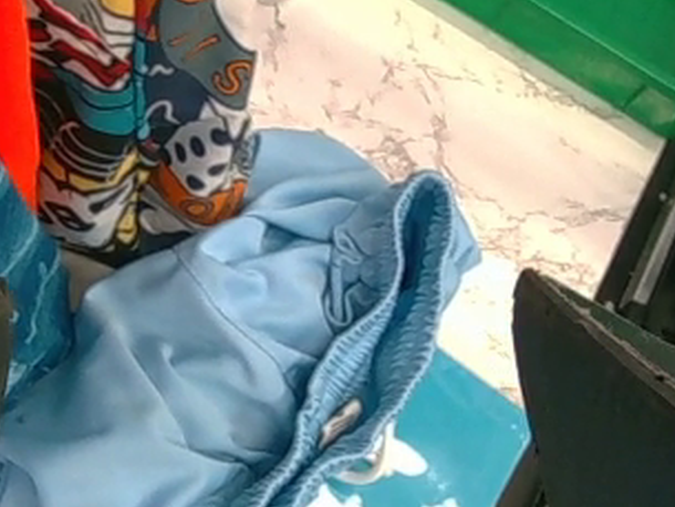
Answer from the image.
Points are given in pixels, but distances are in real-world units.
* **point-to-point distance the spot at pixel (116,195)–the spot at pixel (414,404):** 9.1 inches
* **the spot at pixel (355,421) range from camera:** 19.1 inches
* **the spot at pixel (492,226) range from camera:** 25.2 inches
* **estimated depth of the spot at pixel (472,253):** 22.7 inches
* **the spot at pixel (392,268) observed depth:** 19.1 inches
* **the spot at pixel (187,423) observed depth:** 17.5 inches
